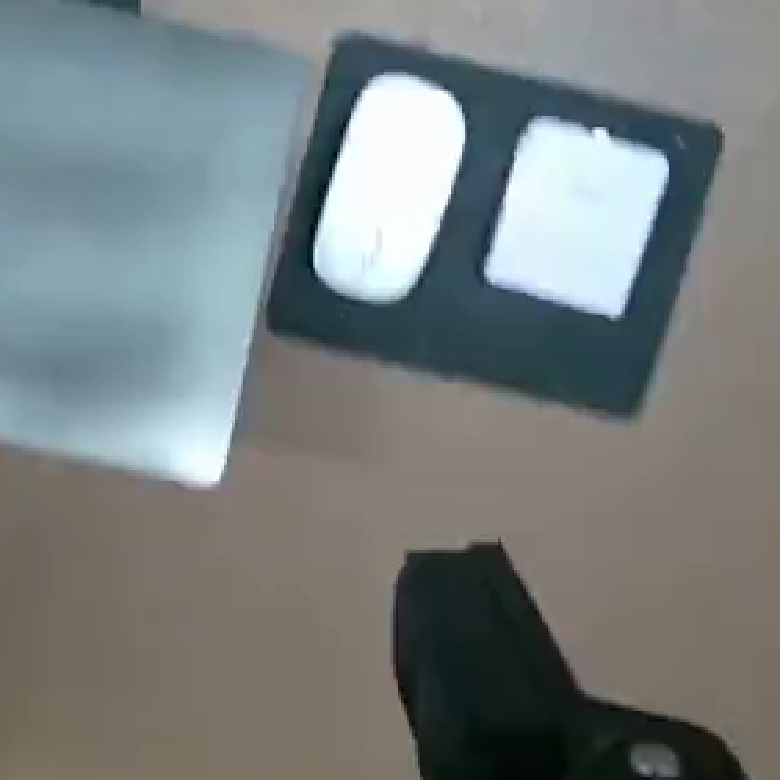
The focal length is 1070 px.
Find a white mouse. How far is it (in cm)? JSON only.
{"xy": [402, 153], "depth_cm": 52.6}
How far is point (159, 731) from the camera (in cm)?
59.7
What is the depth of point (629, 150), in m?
0.546
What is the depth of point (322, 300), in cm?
56.3
